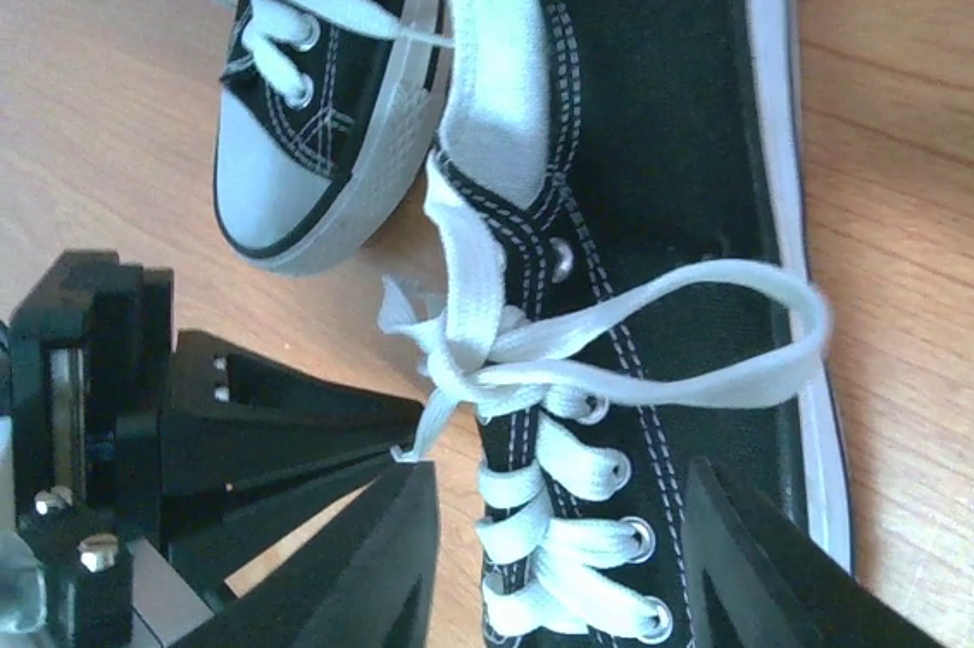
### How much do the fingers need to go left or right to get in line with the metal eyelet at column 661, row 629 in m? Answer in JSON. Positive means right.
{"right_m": 0.021}

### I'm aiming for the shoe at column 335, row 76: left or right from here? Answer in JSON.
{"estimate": "left"}

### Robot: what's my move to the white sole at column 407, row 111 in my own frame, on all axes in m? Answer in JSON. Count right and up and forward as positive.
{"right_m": -0.046, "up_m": 0.024, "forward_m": 0.126}

